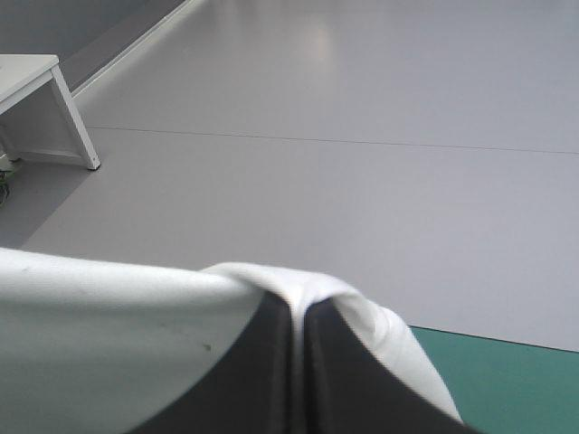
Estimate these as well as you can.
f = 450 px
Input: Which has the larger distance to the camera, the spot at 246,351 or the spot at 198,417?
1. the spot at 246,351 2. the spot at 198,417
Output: 1
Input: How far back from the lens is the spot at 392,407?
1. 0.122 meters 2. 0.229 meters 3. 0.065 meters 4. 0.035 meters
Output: 3
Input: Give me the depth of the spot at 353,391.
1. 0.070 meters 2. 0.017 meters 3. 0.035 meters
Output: 1
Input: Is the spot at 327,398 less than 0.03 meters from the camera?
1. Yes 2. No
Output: 2
